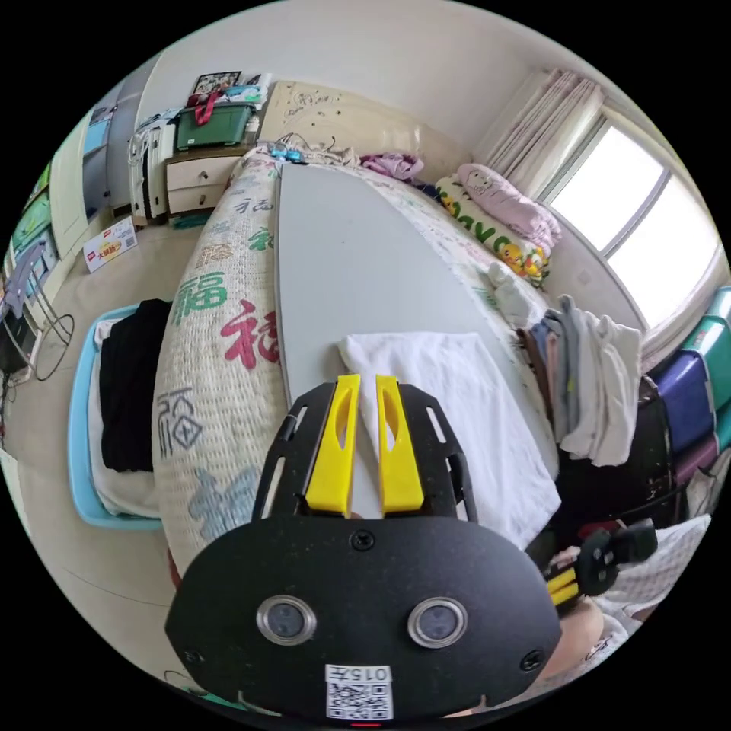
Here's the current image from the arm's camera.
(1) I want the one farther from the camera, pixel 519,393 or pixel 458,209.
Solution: pixel 458,209
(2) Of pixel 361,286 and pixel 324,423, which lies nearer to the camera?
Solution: pixel 324,423
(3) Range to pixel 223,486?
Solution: 14.6 cm
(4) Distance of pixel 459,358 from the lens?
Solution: 33.0 cm
